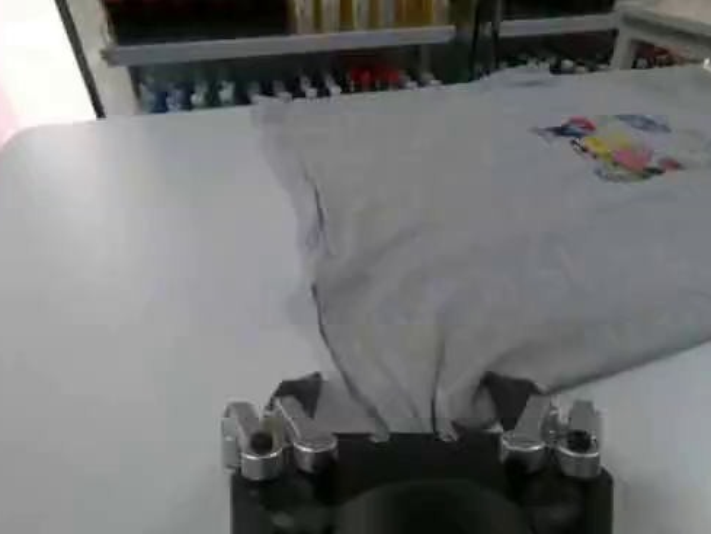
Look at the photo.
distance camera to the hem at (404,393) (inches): 8.7
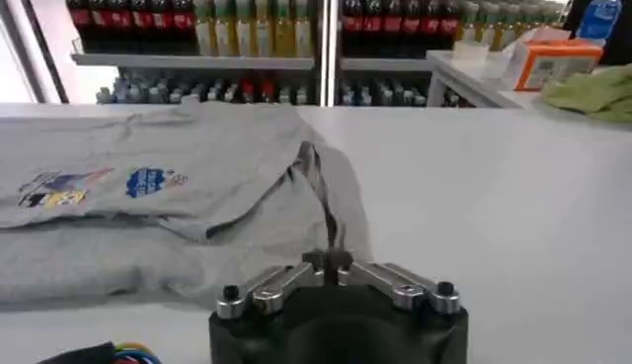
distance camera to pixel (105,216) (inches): 11.3
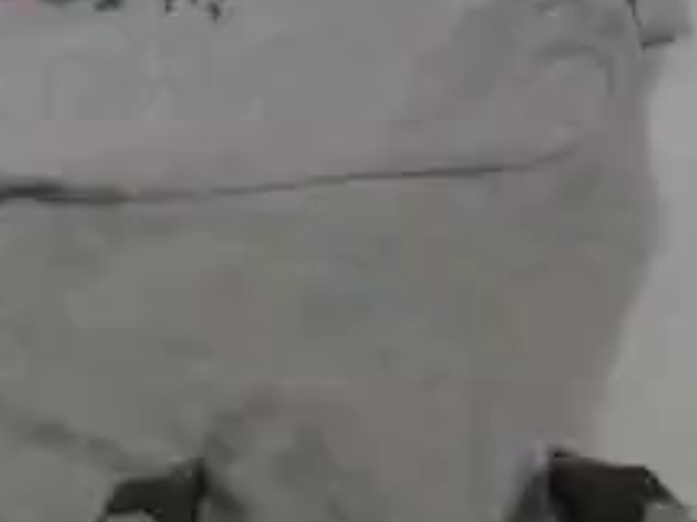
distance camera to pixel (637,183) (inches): 12.7
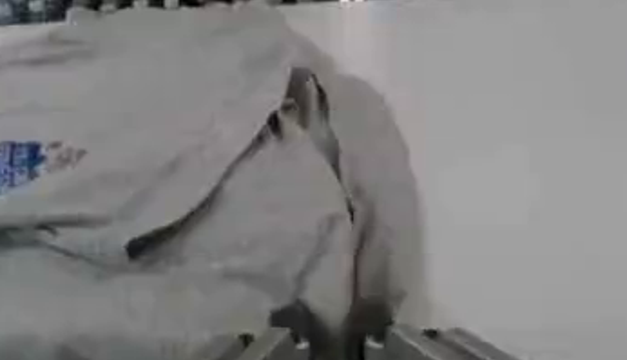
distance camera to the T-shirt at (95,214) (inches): 11.3
